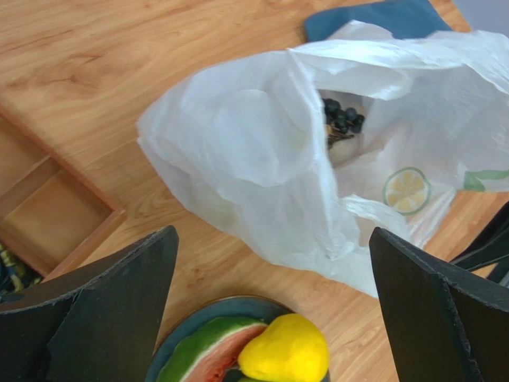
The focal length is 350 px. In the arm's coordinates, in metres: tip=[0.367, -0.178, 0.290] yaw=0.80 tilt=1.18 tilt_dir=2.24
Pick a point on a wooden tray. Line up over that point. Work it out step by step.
Wooden tray: at (19, 183)
Spot straight below the gripper: (202, 274)
Offset right in the picture ≈ -0.184 m
Offset up in the picture ≈ 0.076 m
Picture right, in the arm's axes = (cos(yaw), sin(yaw)) = (cos(0.80), sin(0.80)) = (0.697, 0.717)
Picture up, in the arm's axes = (-sin(yaw), cos(yaw)) = (-0.717, 0.697)
Move = offset right × picture right + offset up × picture up = -0.184 × (0.697, 0.717) + 0.076 × (-0.717, 0.697) = (-0.183, -0.079) m
New position = tip + move = (0.367, -0.178) + (-0.183, -0.079) = (0.184, -0.257) m
Distance to move = √((-0.183)² + (-0.079)²) = 0.199 m
Lined up already (within 0.02 m)? 0.199 ≥ 0.02, so no
